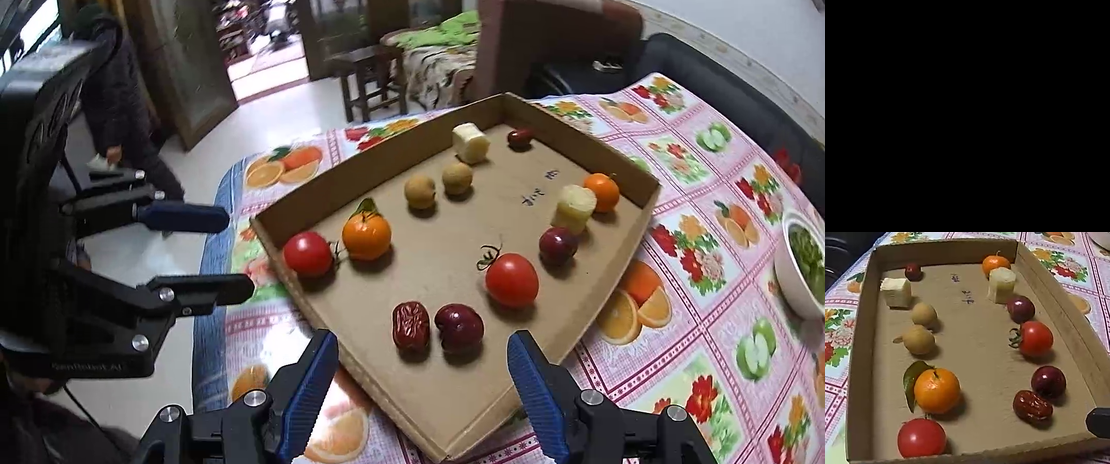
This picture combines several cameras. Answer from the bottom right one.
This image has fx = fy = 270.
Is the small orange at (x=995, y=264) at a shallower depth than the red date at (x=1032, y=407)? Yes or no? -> No
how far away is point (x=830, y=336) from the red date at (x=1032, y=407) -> Around 215 mm
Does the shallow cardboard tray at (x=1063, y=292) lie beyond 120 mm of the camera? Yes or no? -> Yes
